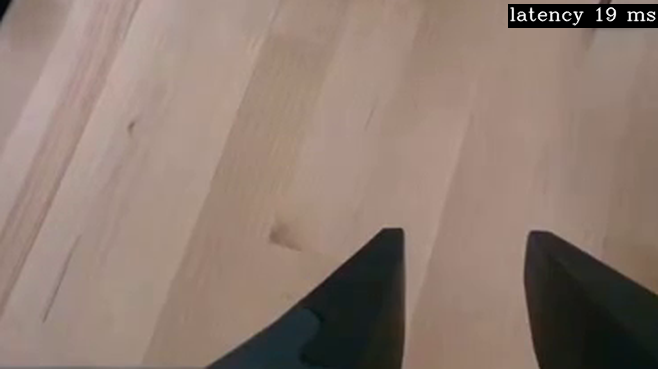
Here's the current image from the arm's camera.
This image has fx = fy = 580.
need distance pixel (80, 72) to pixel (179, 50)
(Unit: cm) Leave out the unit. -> 6.7
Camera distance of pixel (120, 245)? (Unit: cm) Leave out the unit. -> 37.2
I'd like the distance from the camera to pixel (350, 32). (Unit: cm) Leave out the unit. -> 37.6
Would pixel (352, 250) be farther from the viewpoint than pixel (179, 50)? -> no
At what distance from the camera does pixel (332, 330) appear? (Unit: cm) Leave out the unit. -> 6.8
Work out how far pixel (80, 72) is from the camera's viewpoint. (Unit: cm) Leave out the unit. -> 40.8
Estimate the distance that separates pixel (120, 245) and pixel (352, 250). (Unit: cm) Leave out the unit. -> 14.2
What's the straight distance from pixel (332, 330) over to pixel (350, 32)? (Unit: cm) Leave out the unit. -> 32.9
